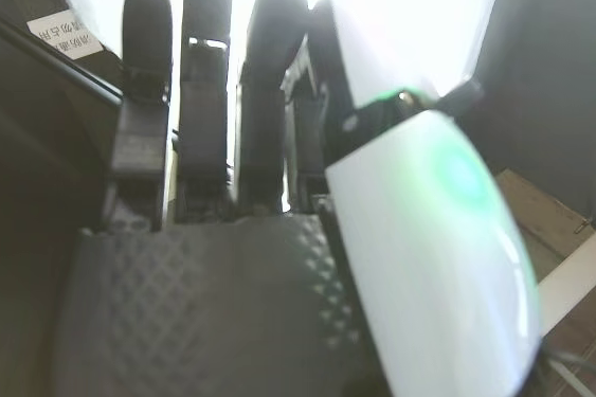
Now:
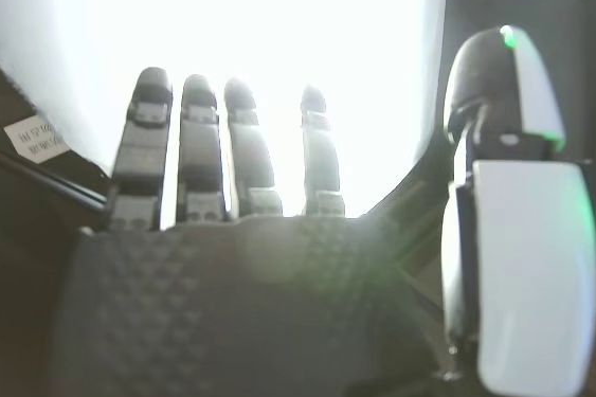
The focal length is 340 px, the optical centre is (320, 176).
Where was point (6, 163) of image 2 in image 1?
[43, 63]
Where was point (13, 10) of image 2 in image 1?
out of view
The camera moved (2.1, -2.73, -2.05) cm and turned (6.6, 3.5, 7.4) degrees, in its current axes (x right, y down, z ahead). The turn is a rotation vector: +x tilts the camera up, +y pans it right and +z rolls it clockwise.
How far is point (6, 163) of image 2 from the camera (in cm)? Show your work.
In image 1: (43, 63)
Lens distortion: too large to triangulate
Estimated depth ≈ 36.0 cm
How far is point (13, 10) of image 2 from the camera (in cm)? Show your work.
In image 1: out of view, so can't triangulate
Estimated depth ≈ 26.9 cm
